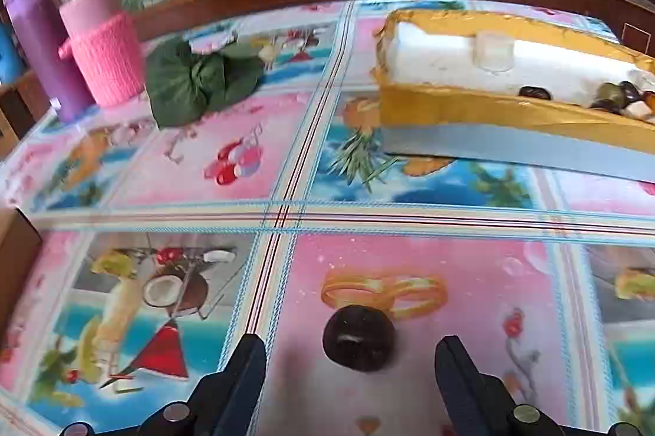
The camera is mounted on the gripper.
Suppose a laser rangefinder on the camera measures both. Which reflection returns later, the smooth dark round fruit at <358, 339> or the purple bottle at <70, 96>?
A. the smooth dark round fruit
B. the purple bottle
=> B
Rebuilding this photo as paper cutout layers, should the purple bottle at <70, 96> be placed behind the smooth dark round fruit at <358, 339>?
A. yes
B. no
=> A
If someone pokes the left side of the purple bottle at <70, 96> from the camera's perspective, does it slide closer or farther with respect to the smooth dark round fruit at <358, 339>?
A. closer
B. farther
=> A
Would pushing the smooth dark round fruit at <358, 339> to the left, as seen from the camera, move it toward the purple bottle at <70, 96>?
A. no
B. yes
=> B
